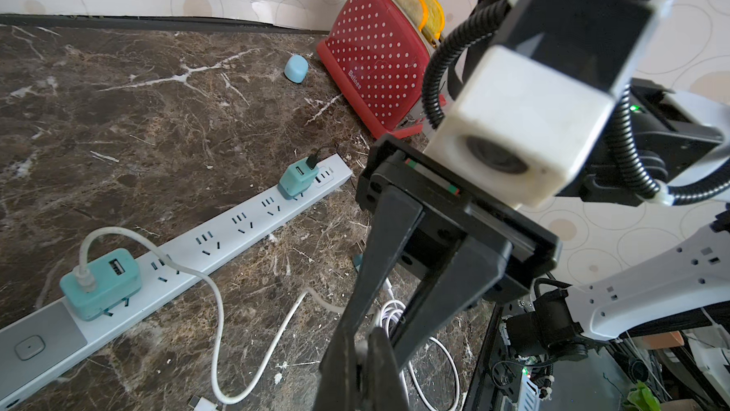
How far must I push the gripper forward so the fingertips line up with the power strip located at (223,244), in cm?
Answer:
17.7 centimetres
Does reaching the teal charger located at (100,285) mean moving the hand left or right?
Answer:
left
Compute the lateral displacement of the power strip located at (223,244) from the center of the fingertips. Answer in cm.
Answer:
left 14.6 centimetres
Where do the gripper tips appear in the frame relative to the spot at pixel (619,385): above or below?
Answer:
above
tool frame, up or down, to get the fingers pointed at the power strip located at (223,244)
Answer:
down
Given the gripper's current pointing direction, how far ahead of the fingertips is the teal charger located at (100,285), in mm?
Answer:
82 millimetres
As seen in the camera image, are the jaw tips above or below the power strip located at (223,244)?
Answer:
below
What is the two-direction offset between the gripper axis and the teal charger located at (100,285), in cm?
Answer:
left 18.3 centimetres / down 5.9 centimetres
